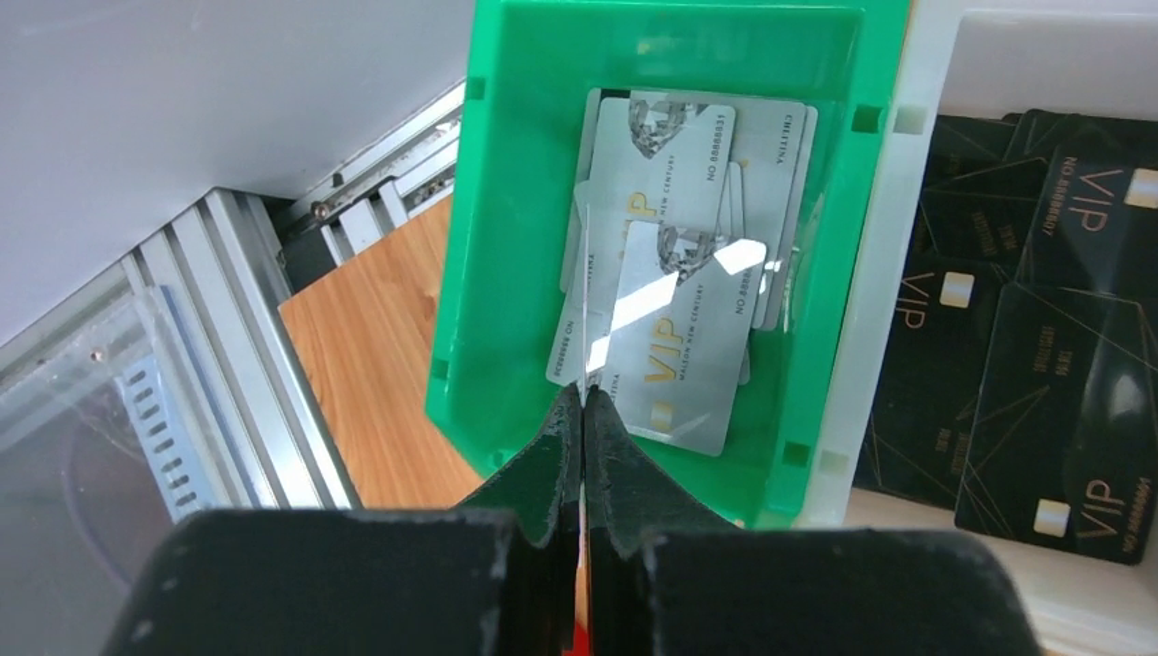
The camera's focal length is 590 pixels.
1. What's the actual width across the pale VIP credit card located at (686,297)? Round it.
5 centimeters.
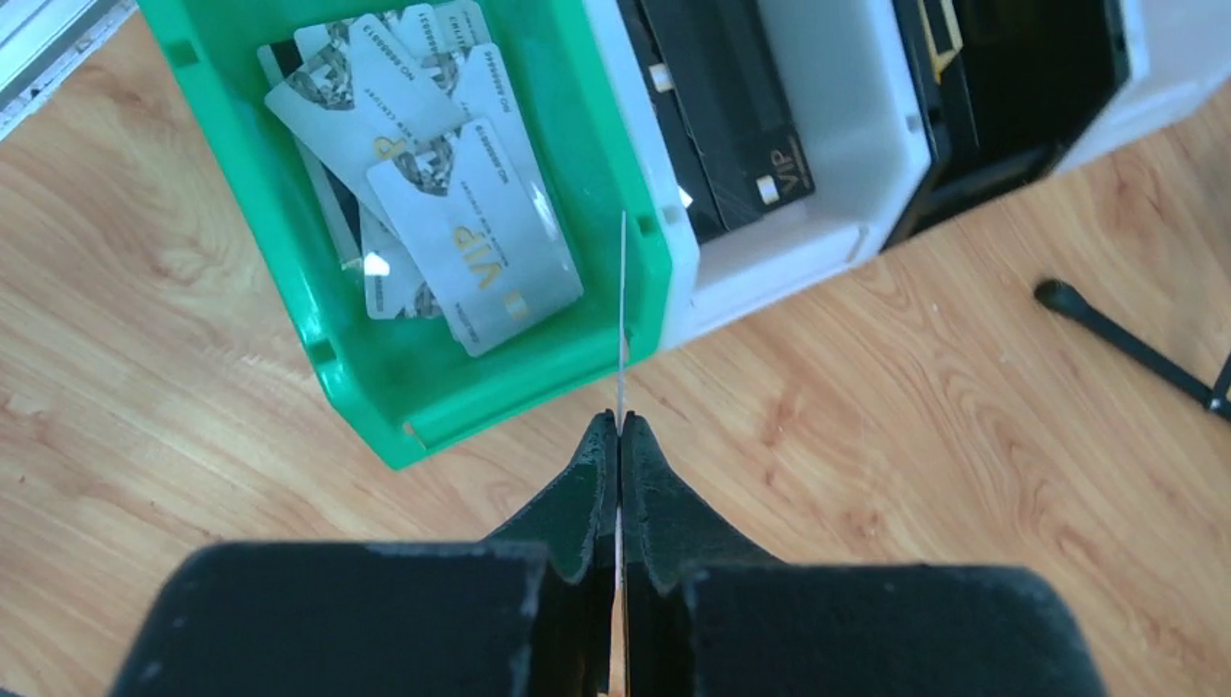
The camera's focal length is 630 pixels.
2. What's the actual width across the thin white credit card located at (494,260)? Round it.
5 centimeters.
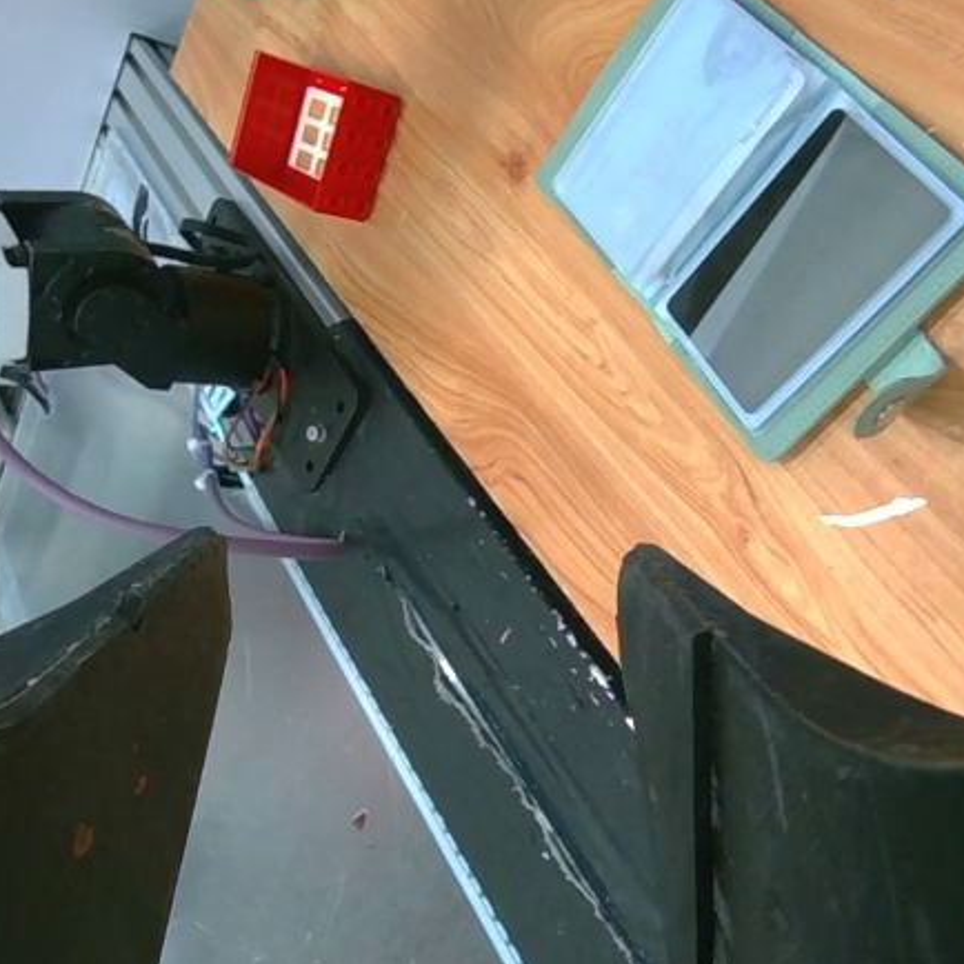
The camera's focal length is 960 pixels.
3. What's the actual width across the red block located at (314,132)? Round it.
6 centimeters.
